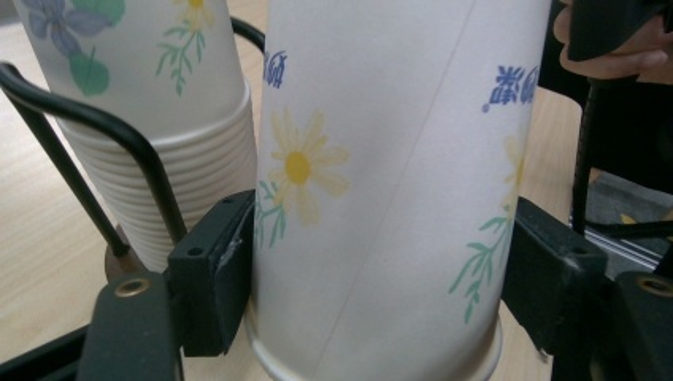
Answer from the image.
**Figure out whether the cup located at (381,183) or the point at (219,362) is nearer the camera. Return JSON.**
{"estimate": "cup located at (381,183)"}

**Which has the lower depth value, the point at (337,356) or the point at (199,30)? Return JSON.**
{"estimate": "point at (337,356)"}

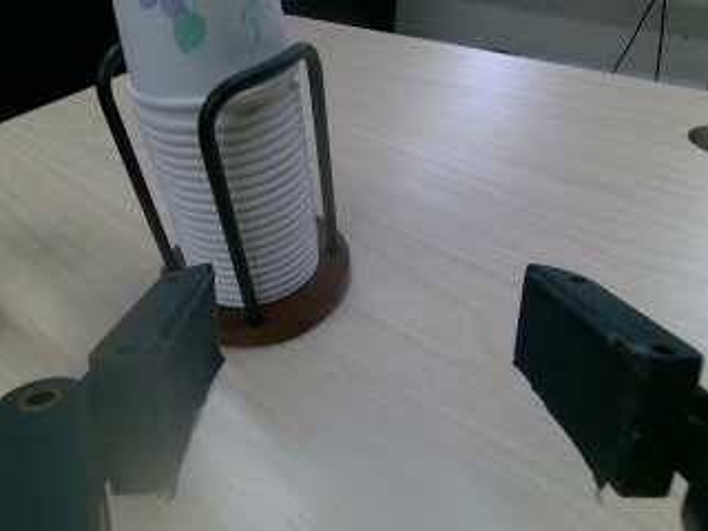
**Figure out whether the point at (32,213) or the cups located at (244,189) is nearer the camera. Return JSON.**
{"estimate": "cups located at (244,189)"}

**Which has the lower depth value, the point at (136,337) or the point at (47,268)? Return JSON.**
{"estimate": "point at (136,337)"}

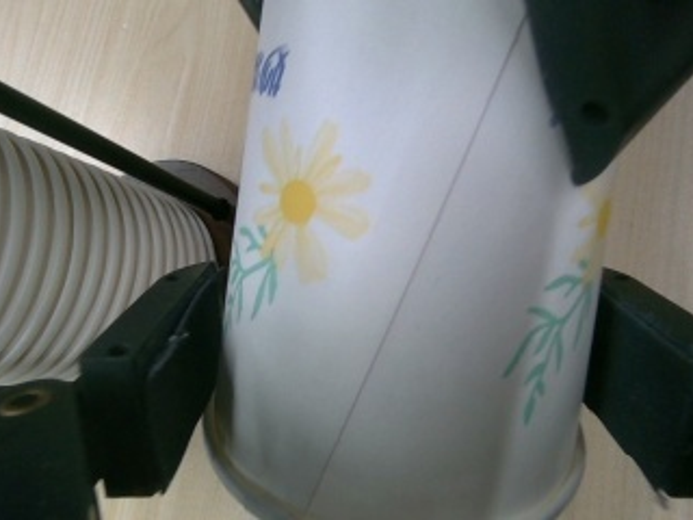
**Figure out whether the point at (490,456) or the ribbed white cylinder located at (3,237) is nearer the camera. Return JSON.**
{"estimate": "point at (490,456)"}

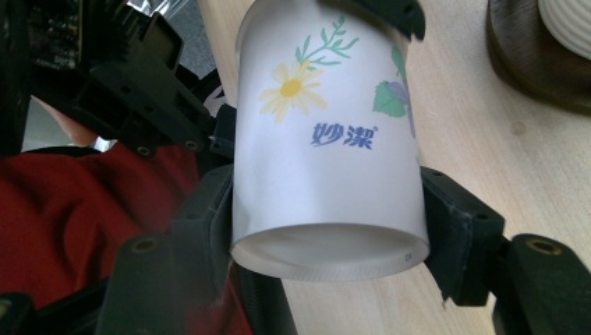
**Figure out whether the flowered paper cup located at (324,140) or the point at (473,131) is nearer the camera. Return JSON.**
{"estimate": "flowered paper cup located at (324,140)"}

